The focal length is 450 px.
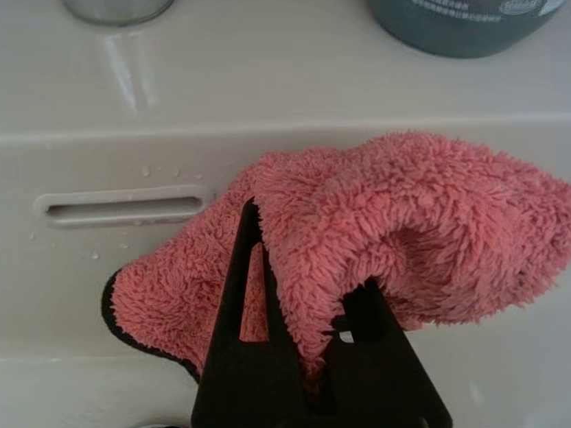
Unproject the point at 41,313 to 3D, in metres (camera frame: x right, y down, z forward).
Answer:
(-0.123, 0.050, 0.212)

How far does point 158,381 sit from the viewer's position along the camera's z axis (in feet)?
0.705

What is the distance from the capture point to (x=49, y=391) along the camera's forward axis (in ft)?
0.683

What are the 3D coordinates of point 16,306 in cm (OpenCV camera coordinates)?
(-13.4, 4.6, 20.9)

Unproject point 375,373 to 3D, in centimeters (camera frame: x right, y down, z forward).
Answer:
(1.5, 2.7, 7.6)

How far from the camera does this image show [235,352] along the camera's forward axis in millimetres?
78

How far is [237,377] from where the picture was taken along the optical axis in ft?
0.242

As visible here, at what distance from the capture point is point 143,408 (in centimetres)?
20.9

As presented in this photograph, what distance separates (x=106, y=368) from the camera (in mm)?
215

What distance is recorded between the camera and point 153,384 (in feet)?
0.701

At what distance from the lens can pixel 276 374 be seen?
75 millimetres

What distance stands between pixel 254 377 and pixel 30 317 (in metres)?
0.187

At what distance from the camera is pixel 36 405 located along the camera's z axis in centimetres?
20.5
